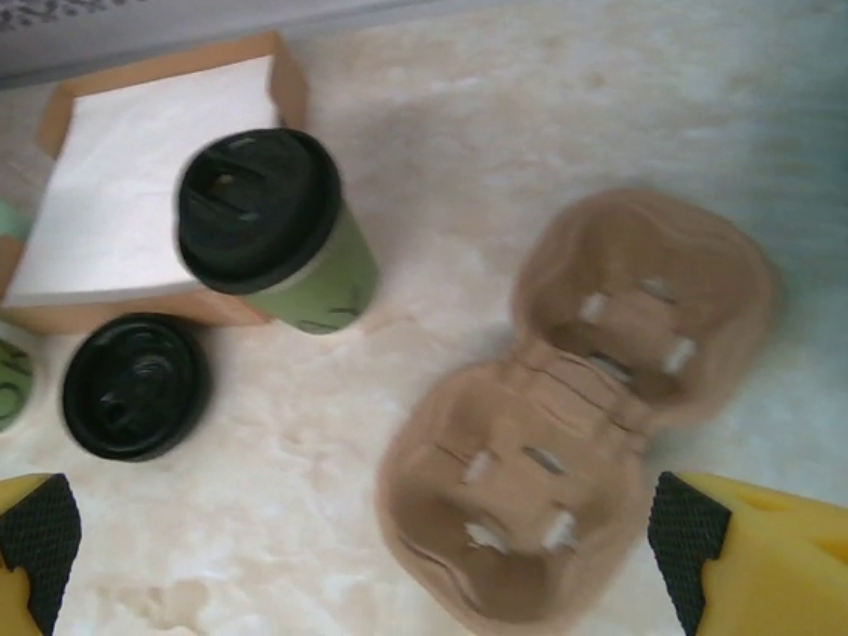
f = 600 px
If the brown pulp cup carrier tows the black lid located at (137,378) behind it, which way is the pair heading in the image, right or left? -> Right.
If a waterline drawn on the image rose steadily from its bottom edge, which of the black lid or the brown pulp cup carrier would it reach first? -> The brown pulp cup carrier.
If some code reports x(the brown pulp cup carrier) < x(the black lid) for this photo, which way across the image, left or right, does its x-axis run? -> Left.
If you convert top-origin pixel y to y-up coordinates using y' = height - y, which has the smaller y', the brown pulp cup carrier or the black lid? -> The brown pulp cup carrier.
